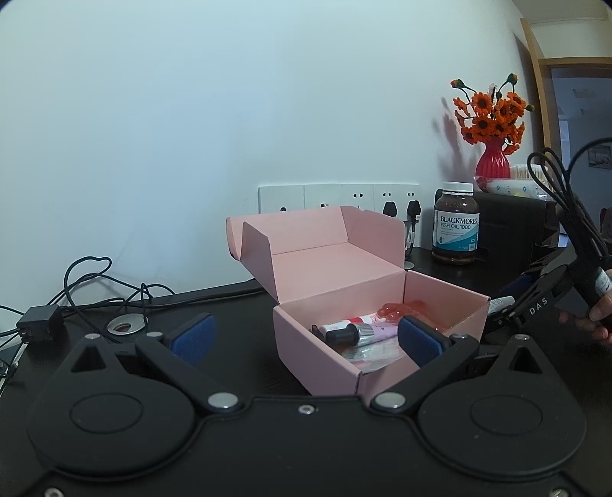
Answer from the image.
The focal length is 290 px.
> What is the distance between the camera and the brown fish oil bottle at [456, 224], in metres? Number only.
0.502
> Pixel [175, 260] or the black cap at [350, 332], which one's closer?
black cap at [350, 332]
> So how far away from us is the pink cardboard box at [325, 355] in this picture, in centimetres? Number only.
17.4
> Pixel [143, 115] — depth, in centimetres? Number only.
36.9
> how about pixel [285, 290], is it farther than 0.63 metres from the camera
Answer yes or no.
No.
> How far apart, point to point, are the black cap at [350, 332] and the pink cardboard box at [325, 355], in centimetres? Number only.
8.1
